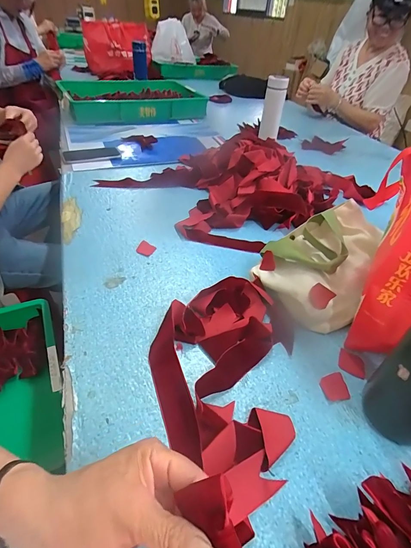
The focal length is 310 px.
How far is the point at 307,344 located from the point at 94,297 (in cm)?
33.4

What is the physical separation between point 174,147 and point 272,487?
3.187 feet

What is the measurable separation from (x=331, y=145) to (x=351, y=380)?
1029 millimetres

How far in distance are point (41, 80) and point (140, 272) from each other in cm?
165.2

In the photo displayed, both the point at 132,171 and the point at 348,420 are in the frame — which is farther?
the point at 132,171

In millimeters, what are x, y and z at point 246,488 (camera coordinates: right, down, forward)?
(40, 212, 305)

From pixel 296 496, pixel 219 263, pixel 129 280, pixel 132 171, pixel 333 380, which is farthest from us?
pixel 132 171

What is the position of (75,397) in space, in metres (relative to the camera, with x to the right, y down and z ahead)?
(-0.152, 0.145, 0.361)

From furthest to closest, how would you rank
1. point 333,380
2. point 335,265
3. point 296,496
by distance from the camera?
point 335,265
point 333,380
point 296,496

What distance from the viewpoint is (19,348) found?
66.4 centimetres

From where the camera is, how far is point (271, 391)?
391mm

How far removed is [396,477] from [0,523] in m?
0.362

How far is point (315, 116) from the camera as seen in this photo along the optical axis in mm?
1569

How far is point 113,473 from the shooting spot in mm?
203

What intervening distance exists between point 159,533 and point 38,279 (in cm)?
75.3

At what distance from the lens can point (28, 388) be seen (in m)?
0.623

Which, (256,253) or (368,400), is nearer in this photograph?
(368,400)

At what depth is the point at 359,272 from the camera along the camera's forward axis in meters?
0.479

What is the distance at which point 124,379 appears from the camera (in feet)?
1.273

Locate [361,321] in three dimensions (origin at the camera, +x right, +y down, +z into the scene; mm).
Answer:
(212, 64, 418)

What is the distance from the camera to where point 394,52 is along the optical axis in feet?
4.292

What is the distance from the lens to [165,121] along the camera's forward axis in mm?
1204

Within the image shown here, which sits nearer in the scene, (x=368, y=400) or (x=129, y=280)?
(x=368, y=400)
